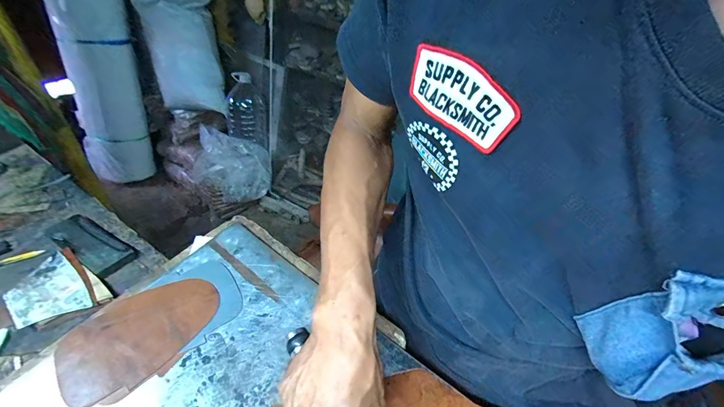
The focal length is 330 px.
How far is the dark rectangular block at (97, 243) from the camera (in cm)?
49.0
